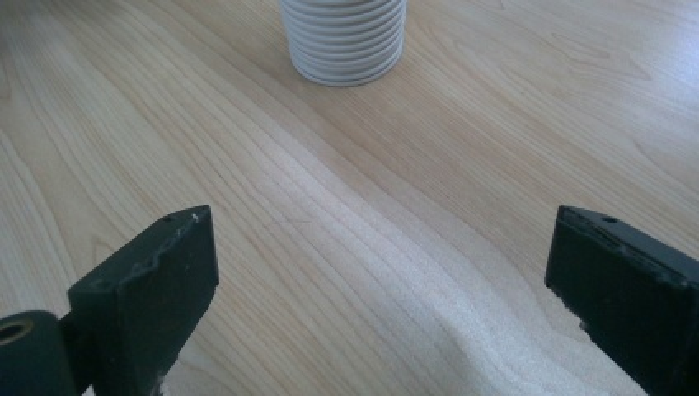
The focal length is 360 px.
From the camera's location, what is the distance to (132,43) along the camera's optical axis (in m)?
0.252

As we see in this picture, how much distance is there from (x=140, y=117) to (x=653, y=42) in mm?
317

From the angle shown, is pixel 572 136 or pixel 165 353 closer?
pixel 165 353

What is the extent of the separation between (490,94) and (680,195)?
103 millimetres

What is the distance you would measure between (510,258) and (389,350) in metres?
0.067

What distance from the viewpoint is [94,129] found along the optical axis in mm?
214

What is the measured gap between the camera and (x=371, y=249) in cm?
16.6

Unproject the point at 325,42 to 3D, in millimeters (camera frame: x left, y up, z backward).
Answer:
(12, 83, -190)

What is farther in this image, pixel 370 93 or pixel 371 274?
pixel 370 93

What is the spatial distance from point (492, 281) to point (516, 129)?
88 mm

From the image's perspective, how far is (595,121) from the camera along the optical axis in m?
0.193

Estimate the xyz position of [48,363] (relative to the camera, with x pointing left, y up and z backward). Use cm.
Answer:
(4.2, -2.3, -5.0)

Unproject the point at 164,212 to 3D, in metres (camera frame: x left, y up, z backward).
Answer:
(0.095, -0.007, -0.183)

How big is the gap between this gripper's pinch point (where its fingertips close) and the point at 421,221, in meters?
0.064

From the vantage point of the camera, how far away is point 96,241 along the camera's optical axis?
177 mm

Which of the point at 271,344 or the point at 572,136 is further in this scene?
the point at 572,136

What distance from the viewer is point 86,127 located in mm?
215

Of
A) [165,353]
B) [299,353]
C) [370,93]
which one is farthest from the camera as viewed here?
[370,93]

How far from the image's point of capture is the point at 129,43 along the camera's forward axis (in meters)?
0.253

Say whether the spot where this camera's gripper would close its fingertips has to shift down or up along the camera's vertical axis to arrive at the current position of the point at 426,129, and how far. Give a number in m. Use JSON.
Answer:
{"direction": "up", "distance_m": 0.044}

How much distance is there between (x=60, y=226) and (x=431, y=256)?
0.187 metres

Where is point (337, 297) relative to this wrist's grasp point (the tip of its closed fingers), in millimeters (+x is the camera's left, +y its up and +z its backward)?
(14, -37, -44)

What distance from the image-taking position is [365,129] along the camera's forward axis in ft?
0.659

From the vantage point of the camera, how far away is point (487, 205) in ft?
0.568

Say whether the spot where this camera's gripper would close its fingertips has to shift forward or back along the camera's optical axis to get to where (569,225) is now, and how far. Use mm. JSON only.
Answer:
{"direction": "back", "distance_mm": 31}

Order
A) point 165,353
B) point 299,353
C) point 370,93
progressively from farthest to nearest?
point 370,93 > point 299,353 > point 165,353

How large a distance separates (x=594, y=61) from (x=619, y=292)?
0.201m
